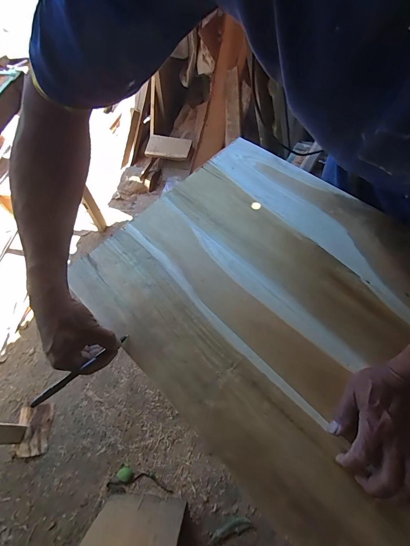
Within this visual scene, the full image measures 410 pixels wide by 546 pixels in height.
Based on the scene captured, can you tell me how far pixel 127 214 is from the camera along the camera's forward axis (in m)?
1.556

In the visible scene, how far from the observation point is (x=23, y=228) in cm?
32.6

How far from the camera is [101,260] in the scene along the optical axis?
51.7 centimetres

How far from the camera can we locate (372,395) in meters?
0.339

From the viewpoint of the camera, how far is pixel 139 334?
1.451ft

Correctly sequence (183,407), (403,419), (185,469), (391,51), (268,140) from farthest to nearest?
1. (268,140)
2. (185,469)
3. (183,407)
4. (403,419)
5. (391,51)

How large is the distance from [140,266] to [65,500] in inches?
38.68

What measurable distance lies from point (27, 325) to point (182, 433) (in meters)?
0.825

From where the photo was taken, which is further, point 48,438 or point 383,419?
point 48,438

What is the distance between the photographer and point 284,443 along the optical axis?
0.353m

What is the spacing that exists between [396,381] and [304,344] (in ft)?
0.398

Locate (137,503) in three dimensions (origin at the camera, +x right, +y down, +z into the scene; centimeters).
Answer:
(-21.9, 74.8, 92.6)

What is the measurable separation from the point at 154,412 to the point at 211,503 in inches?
13.60

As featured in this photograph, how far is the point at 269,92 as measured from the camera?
117.6cm

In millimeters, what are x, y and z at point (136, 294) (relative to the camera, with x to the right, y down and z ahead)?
(-114, 36, 476)

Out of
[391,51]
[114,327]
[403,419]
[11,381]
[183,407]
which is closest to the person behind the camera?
[391,51]

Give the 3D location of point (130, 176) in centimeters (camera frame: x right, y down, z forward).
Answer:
(-42.7, -54.8, 163.1)

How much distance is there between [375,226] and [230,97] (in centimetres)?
116.6

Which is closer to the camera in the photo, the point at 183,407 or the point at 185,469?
the point at 183,407

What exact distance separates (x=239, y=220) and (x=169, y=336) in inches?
9.89

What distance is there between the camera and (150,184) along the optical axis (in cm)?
157.5

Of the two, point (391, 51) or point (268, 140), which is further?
point (268, 140)

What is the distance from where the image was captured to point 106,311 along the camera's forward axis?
18.09 inches
